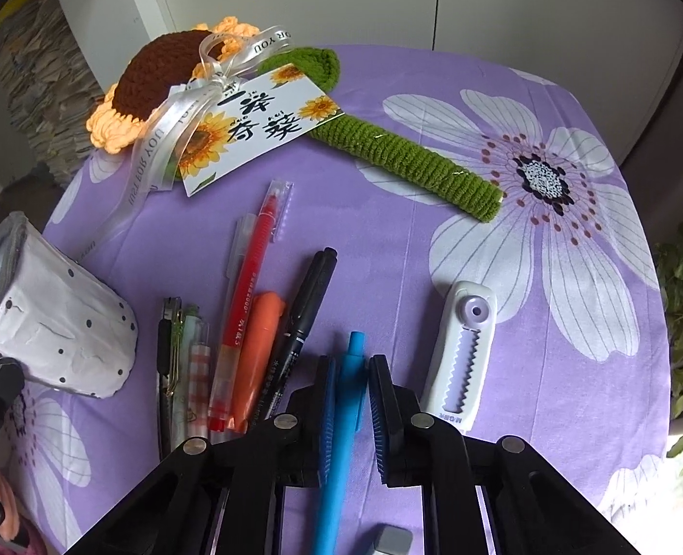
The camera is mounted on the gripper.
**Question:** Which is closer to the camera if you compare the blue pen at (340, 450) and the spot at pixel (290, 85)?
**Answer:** The blue pen at (340, 450) is closer to the camera.

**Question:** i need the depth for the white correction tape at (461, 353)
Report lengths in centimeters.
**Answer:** Somewhere near 11.4 cm.

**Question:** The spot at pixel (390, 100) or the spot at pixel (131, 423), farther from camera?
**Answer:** The spot at pixel (390, 100) lies farther out.

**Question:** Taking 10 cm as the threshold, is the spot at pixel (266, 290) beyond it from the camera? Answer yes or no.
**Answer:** yes

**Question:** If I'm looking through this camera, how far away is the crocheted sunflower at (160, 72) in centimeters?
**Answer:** Close to 18.3 cm.

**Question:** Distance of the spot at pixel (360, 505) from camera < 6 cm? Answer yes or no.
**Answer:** no

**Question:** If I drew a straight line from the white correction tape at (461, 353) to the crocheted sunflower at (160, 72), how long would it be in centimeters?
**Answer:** About 31.0 cm apart.

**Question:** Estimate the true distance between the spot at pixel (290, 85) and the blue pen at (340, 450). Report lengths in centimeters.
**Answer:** I'd say 22.5 cm.

